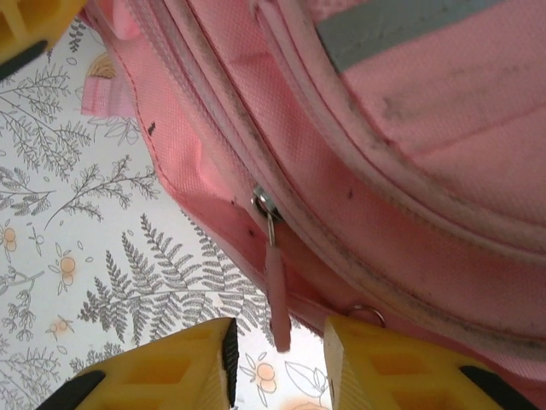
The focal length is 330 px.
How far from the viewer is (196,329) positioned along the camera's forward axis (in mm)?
83

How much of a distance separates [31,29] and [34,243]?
0.213 m

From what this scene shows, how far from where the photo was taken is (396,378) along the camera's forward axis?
61 millimetres

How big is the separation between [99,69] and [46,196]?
0.098 metres

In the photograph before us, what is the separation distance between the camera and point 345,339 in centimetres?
7.5

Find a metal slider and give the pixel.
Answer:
(263, 203)

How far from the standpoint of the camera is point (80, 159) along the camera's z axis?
228mm

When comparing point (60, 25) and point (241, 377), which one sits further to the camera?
point (241, 377)

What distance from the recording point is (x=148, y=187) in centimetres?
21.3

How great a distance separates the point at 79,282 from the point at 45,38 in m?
0.192

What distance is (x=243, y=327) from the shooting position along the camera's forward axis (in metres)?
0.197

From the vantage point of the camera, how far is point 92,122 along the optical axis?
0.224m

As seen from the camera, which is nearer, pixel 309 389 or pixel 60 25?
pixel 60 25

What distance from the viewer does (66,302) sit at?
0.232 m

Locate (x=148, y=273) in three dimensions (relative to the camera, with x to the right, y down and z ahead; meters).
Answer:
(-0.082, 0.044, 0.214)

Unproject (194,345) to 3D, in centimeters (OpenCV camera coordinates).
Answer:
(-1.8, 3.1, 7.4)

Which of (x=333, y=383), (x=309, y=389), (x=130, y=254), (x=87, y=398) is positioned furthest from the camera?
(x=130, y=254)

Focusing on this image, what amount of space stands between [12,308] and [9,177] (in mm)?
98
